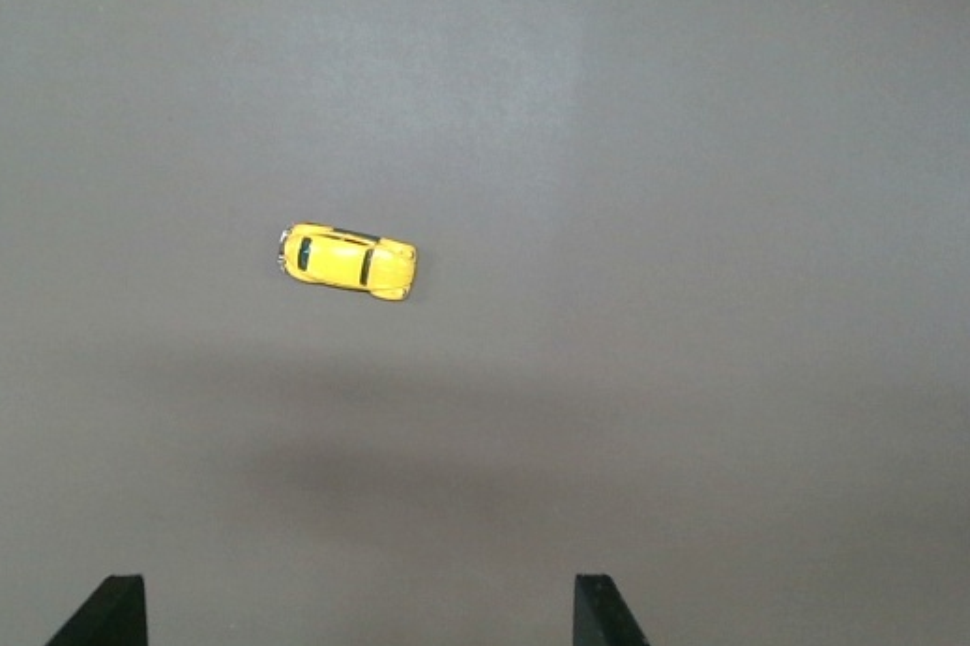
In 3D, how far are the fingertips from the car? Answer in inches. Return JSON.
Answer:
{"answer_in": 16.5}
